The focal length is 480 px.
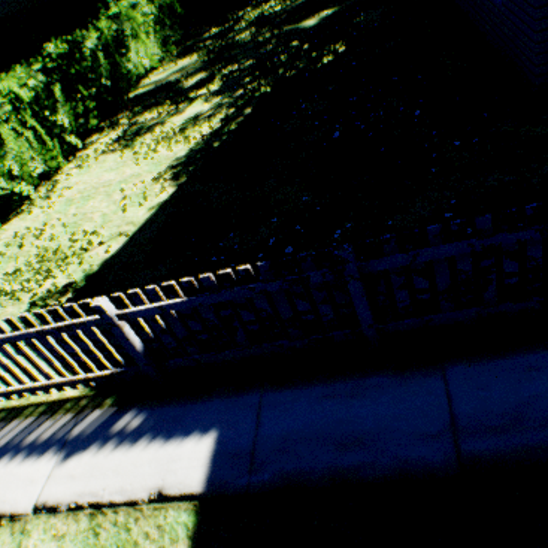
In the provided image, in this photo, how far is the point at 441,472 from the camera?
3512 mm

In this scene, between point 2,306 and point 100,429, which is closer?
point 100,429

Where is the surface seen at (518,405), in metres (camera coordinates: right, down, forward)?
(1.99, 1.08, 3.69)

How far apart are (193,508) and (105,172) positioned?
9.97 metres

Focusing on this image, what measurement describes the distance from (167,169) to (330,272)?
7614 mm

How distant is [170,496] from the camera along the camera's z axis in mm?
4226

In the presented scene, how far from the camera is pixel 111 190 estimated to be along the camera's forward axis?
11138 mm

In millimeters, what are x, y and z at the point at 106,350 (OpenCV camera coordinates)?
(-1818, 857, 5380)

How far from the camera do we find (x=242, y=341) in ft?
16.5

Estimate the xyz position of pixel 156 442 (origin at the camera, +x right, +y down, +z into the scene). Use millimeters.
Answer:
(-1154, 1690, 4773)

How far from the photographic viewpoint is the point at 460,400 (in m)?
3.91

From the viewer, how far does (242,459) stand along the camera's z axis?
4.25 meters

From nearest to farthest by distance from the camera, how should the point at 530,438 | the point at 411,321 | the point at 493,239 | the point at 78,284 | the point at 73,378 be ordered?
the point at 530,438, the point at 493,239, the point at 411,321, the point at 73,378, the point at 78,284

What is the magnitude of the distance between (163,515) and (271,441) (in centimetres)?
109

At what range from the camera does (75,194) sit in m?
11.7

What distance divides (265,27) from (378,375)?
18842 millimetres

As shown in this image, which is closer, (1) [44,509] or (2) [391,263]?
(2) [391,263]

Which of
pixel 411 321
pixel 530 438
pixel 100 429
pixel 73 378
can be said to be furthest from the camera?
pixel 73 378

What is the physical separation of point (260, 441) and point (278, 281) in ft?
4.84

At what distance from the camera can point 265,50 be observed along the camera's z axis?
1684cm

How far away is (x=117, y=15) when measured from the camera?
17723 millimetres

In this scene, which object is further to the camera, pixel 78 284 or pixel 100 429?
pixel 78 284

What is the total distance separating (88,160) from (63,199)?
7.32 ft
